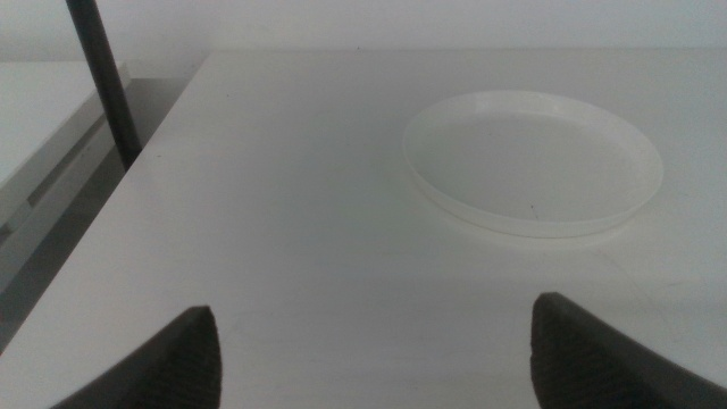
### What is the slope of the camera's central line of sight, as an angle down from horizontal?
38°

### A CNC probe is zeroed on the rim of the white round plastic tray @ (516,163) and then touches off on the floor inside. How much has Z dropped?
1.3 cm

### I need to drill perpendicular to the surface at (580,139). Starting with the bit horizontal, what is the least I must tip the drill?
88°

